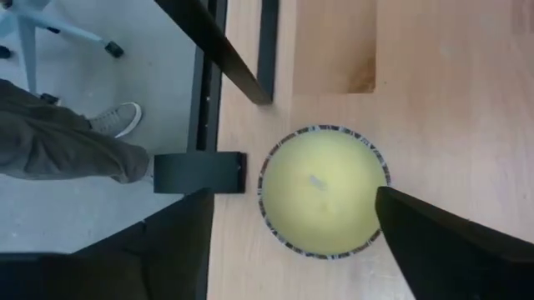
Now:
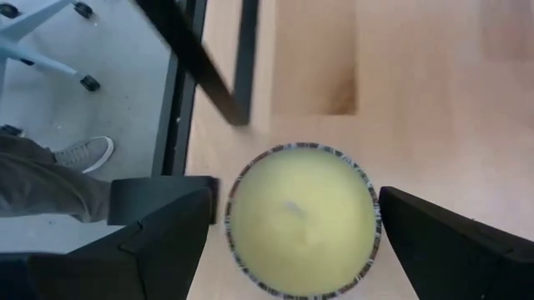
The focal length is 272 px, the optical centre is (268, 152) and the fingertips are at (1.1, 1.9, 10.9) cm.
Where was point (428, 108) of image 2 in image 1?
[446, 85]
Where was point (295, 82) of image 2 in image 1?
[317, 61]
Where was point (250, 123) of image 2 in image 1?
[274, 102]
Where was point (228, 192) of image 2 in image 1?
[259, 168]
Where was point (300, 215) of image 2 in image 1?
[323, 188]
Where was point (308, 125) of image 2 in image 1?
[328, 104]
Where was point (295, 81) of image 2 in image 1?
[317, 60]
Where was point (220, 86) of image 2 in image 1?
[245, 71]
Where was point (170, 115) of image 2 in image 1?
[200, 95]
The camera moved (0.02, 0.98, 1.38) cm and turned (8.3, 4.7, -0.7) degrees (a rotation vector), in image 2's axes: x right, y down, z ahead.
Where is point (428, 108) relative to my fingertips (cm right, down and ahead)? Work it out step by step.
Match in image 1: (446, 85)
Lens distortion: small
Corrected for the turn = (446, 85) rotated by (-8.3, -4.7, 0.7) degrees = (413, 130)
Parallax in y = 130 - 108 = 22 px
Pixels from centre = 130 - 152 = -22 px
Depth = (focal length * move down - pixels from centre * move ahead) / parallax = (272 * 0.98 - (-22) * 1.38) / 22 = (266.56 - (-30.36)) / 22 = 296.92 / 22 = 13.5 cm
Right of the camera = (x - centre x) * depth / focal length = (428 - 268) * 13.5 / 272 = 7.9 cm
Down from the camera = (y - centre y) * depth / focal length = (108 - 152) * 13.5 / 272 = -2.2 cm
Offset = (right, down, depth) - fingertips = (7.9, -2.2, 13.5) - (1.1, 1.9, 10.9) = (6.8, -4.1, 2.6) cm
Between the fingers? no
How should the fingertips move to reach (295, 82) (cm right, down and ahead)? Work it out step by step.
Match in image 1: (317, 61)
Lens distortion: small
Corrected for the turn = (317, 61) rotated by (-8.3, -4.7, 0.7) degrees = (294, 104)
Parallax in y = 104 - 82 = 22 px
Pixels from centre = 104 - 152 = -48 px
Depth = (focal length * move down - pixels from centre * move ahead) / parallax = (272 * 0.98 - (-48) * 1.38) / 22 = (266.56 - (-66.24)) / 22 = 332.8 / 22 = 15.1 cm
Right of the camera = (x - centre x) * depth / focal length = (295 - 268) * 15.1 / 272 = 1.5 cm
Down from the camera = (y - centre y) * depth / focal length = (82 - 152) * 15.1 / 272 = -3.9 cm
Offset = (right, down, depth) - fingertips = (1.5, -3.9, 15.1) - (1.1, 1.9, 10.9) = (0.4, -5.8, 4.2) cm
Between the fingers? no
